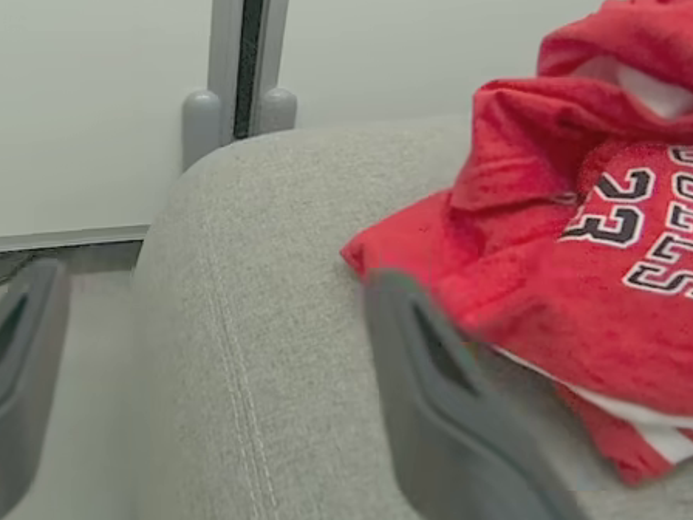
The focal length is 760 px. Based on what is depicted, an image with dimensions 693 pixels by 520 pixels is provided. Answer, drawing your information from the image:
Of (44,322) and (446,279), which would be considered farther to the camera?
(446,279)

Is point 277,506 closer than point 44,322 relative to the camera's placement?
No

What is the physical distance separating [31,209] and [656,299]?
2.147 ft

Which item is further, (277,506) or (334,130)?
(334,130)

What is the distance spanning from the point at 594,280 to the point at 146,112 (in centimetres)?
56.4

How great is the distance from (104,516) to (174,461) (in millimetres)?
334

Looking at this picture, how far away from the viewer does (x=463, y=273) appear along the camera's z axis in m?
0.292

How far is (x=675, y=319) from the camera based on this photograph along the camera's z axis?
25.1 centimetres

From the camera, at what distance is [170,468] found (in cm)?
33.7

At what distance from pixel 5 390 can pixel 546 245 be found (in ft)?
0.735

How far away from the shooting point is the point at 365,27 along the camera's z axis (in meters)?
0.749

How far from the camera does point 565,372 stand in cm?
26.2

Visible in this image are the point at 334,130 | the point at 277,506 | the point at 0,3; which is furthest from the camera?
the point at 0,3

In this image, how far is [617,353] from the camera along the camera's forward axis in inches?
9.98

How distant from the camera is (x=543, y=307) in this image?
0.261m

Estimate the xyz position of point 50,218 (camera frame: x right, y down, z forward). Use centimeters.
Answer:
(-31.3, -4.4, 76.3)

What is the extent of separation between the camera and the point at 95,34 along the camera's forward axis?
2.157ft

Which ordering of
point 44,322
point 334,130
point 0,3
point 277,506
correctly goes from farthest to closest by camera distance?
point 0,3 → point 334,130 → point 277,506 → point 44,322

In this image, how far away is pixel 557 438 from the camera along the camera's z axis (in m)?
0.285

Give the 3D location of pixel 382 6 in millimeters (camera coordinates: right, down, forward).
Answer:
(33, -245, 740)

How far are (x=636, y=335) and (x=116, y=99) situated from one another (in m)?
0.579

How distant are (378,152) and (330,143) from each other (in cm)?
3.2

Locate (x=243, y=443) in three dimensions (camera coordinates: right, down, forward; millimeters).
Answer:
(-41, 73, 300)
